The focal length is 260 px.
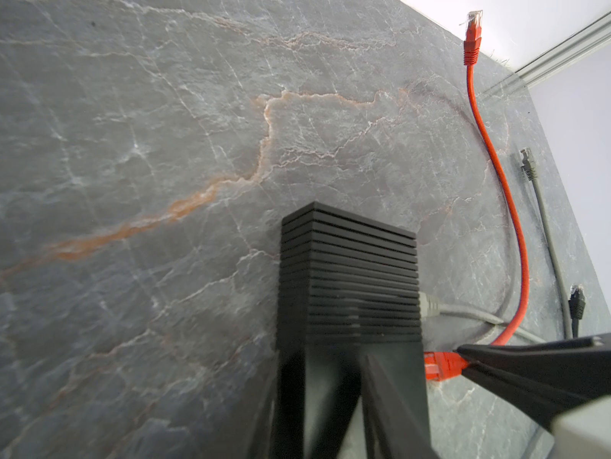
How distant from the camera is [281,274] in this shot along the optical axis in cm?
11.3

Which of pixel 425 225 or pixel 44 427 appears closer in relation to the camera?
pixel 44 427

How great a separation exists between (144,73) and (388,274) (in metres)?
0.130

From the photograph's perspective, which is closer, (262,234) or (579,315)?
(262,234)

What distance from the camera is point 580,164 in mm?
490

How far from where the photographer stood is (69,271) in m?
0.082

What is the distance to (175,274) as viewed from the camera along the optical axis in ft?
0.318

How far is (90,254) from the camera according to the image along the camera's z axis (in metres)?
0.086

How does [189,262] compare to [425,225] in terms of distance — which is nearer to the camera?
[189,262]

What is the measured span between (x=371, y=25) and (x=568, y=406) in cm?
26.2

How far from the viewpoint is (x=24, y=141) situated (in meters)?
0.084

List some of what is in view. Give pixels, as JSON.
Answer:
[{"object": "red cable", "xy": [501, 179]}]

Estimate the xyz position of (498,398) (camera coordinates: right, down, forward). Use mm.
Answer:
(146, 119, 189)

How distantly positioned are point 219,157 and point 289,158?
3.6 cm

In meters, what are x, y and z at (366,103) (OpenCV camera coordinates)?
(0.045, -0.085, 0.184)

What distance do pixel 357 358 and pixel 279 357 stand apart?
1.14 inches

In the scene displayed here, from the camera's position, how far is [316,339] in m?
0.091

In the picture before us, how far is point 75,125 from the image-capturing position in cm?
9.1
